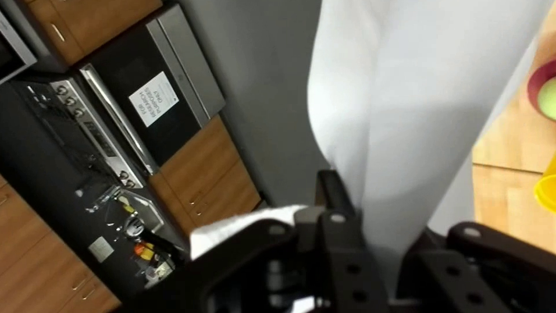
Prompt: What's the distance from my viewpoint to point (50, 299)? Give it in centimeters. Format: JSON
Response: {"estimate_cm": 255.6}

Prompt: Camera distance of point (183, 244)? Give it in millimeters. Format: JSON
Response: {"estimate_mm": 2975}

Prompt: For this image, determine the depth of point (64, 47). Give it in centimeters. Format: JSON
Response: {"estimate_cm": 207.1}

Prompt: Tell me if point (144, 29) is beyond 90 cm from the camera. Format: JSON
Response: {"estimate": true}

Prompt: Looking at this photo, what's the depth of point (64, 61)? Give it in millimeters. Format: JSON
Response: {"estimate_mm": 2073}

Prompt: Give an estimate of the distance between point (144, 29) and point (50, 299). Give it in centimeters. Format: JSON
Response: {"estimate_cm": 171.0}

